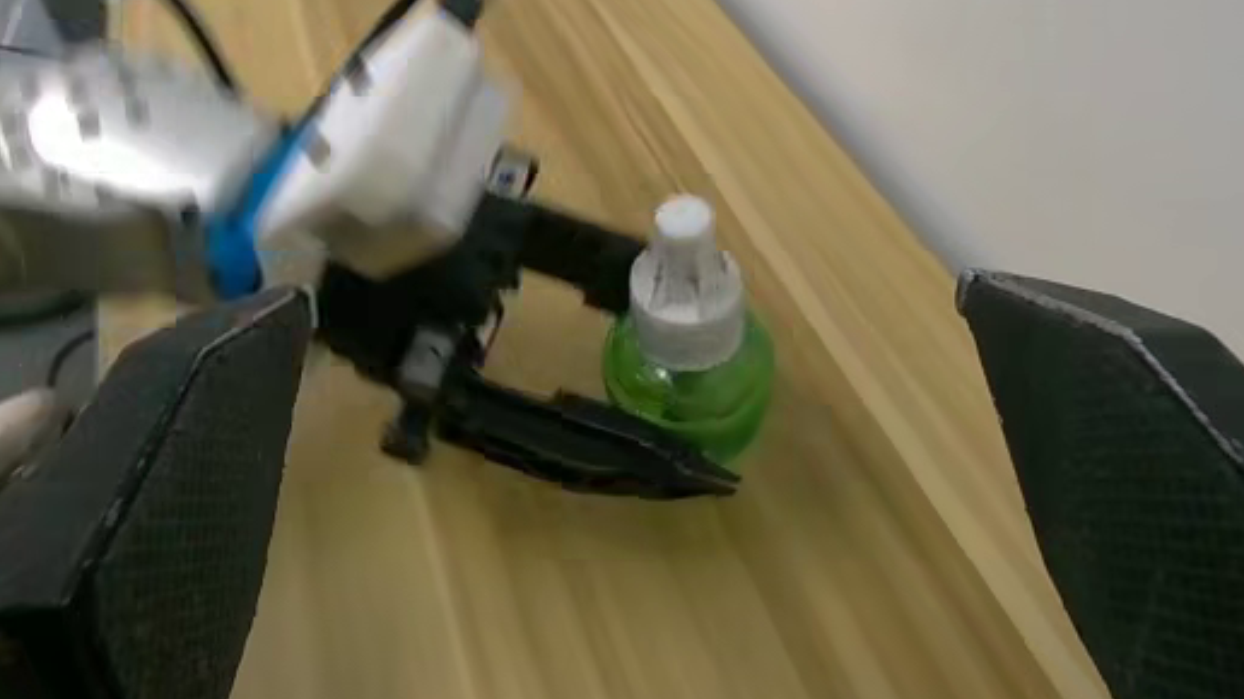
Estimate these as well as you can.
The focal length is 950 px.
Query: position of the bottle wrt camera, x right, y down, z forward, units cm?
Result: (3.6, 3.9, 26.2)
